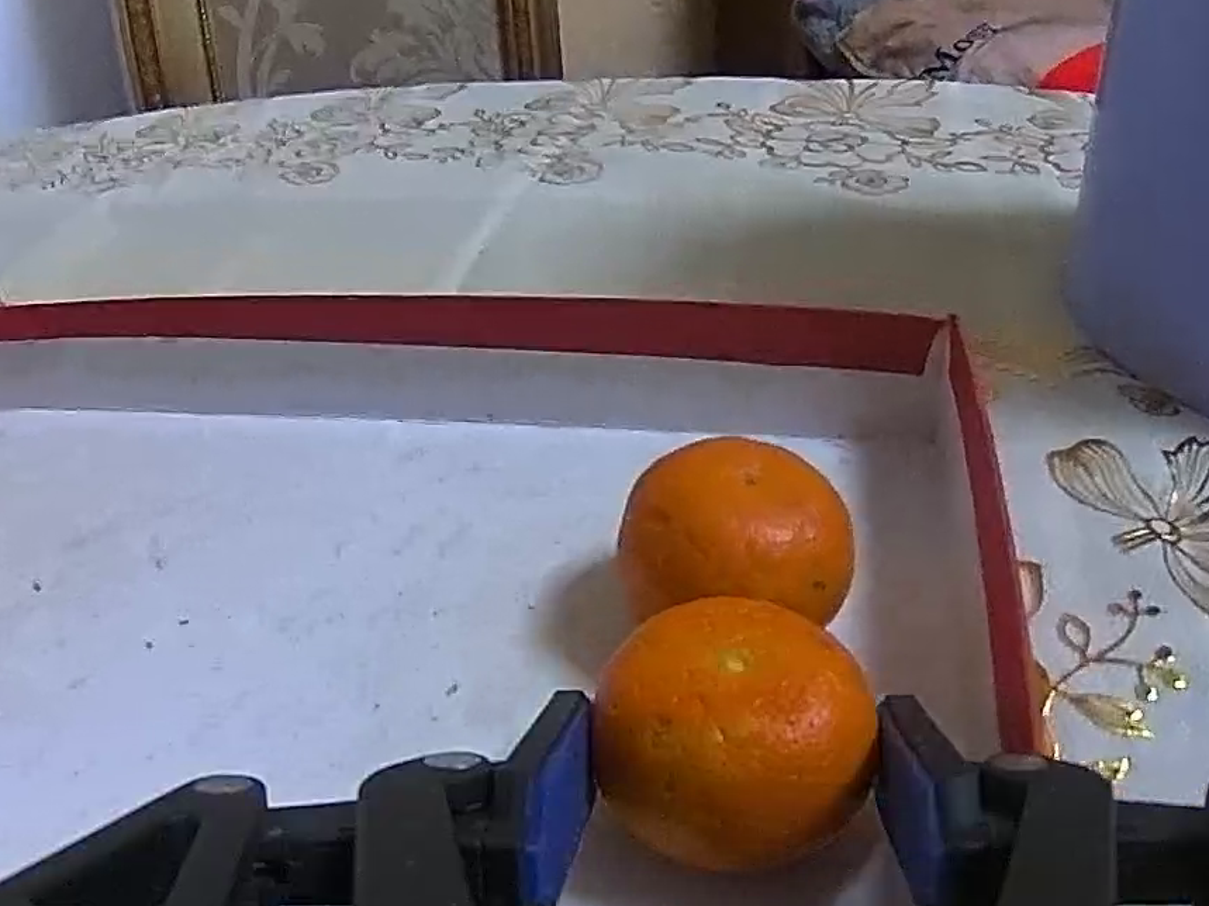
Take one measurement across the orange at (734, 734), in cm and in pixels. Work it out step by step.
True size ≈ 3.6 cm
Endpoints: (734, 598), (734, 870)
Size in the image = 870 − 598 = 272 px
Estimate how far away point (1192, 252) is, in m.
0.26
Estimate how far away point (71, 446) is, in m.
0.26
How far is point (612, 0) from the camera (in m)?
1.05
